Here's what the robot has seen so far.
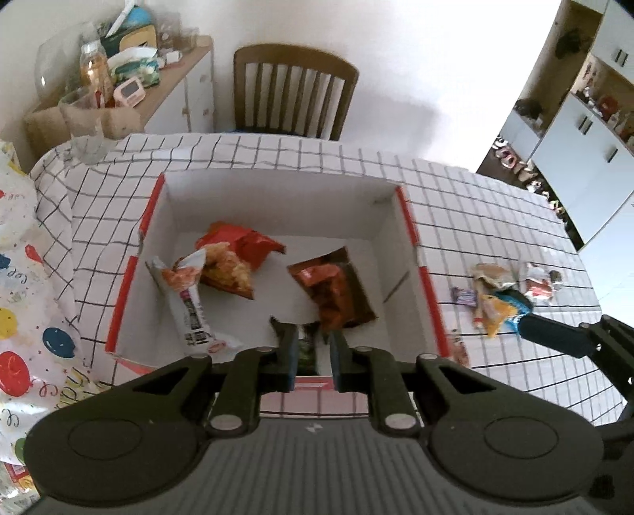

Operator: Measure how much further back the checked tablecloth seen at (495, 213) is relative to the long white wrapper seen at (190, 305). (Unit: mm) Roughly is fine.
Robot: 241 mm
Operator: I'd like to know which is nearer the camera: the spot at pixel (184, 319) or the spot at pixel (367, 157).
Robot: The spot at pixel (184, 319)
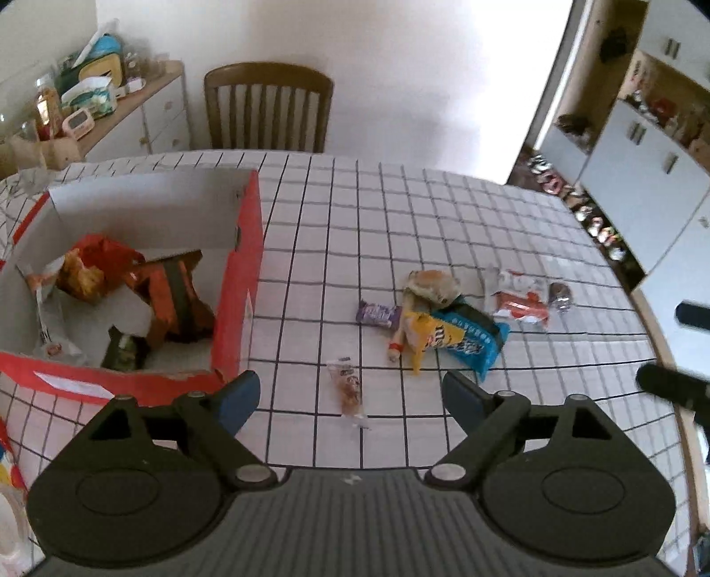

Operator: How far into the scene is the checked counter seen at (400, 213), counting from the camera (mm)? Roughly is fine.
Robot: 431 mm
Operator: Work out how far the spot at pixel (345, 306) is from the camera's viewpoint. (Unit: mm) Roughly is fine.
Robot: 326 mm
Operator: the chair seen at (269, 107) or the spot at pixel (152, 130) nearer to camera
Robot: The spot at pixel (152, 130)
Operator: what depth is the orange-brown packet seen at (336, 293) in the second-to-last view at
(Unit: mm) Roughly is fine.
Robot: 282 mm
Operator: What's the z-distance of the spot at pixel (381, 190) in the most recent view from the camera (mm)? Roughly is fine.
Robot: 459 mm
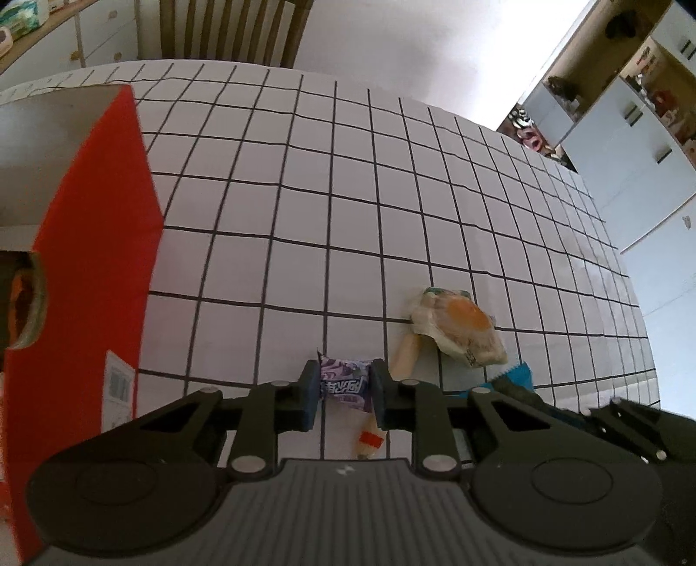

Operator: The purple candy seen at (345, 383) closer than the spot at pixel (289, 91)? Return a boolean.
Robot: True
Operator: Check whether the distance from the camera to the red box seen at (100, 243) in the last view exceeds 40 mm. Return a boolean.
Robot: True
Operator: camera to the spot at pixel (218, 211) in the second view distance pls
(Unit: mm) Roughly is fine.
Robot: 312 mm
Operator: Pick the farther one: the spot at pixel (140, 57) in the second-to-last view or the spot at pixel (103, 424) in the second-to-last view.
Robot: The spot at pixel (140, 57) in the second-to-last view
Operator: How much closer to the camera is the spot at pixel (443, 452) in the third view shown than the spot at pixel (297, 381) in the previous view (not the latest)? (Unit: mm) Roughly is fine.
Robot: 210 mm
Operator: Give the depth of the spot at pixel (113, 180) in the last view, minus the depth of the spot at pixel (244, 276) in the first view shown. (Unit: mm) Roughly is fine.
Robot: -183 mm
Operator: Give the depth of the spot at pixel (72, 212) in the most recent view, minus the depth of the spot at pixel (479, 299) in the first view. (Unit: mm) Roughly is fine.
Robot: -291 mm
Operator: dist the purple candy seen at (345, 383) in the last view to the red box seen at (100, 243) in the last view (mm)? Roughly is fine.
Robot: 113 mm
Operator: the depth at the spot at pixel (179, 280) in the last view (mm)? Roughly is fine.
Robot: 170 mm
